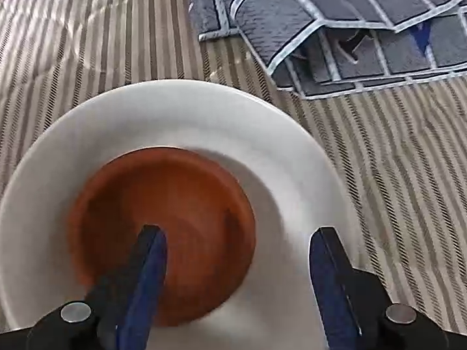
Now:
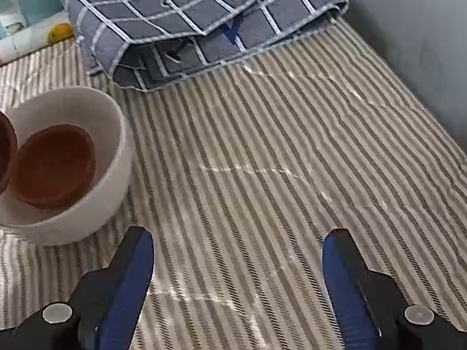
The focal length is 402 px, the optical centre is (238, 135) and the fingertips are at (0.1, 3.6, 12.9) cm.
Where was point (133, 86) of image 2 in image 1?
[290, 87]
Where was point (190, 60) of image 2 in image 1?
[369, 64]
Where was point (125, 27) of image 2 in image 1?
out of view
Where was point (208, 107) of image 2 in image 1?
[395, 149]
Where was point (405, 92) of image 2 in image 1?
out of view
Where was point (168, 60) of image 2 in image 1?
[341, 57]
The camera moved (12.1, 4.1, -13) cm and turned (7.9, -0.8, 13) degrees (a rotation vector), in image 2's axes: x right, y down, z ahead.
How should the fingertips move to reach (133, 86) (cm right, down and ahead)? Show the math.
Same point in image 1: (290, 87)
Lens distortion: small
With the camera's turn undone = (290, 87) rotated by (-7.9, 0.8, -13) degrees = (289, 131)
Disparity in x = 289 - 133 = 156 px
Pixels from centre = 289 - 238 = 51 px
Depth = (focal length * move right - pixels from centre * move ahead) / disparity = (402 * 12.1 - 51 * (-13)) / 156 = (4864.2 - (-663)) / 156 = 5527.2 / 156 = 35.4 cm
Right of the camera ~ -9.6 cm
Down from the camera ~ -4.5 cm
Offset = (right, down, depth) - fingertips = (-9.6, -4.5, 35.4) - (0.1, 3.6, 12.9) = (-9.7, -8.1, 22.5) cm
Would the fingertips close on that exact spot? no
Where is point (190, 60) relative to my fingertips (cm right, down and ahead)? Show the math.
Same point in image 1: (369, 64)
Lens distortion: small
With the camera's turn undone = (369, 64) rotated by (-7.9, 0.8, -13) degrees = (360, 92)
Disparity in x = 360 - 190 = 170 px
Pixels from centre = 360 - 238 = 122 px
Depth = (focal length * move right - pixels from centre * move ahead) / disparity = (402 * 12.1 - 122 * (-13)) / 170 = (4864.2 - (-1586)) / 170 = 6450.2 / 170 = 37.9 cm
Right of the camera = (x - centre x) * depth / focal length = (190 - 238) * 37.9 / 402 = -4.5 cm
Down from the camera = (y - centre y) * depth / focal length = (60 - 135) * 37.9 / 402 = -7.1 cm
Offset = (right, down, depth) - fingertips = (-4.5, -7.1, 37.9) - (0.1, 3.6, 12.9) = (-4.6, -10.7, 25.0) cm
Would the fingertips close on that exact spot? no
